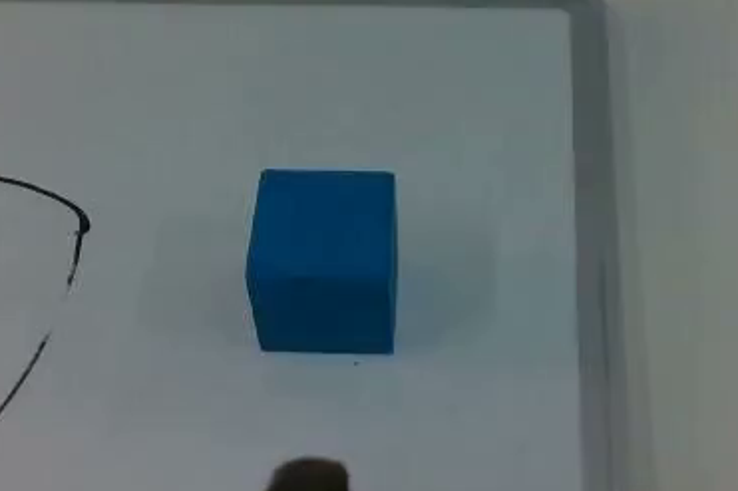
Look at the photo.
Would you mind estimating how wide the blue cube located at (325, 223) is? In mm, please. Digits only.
52
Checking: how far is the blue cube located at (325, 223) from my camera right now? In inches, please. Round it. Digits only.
17
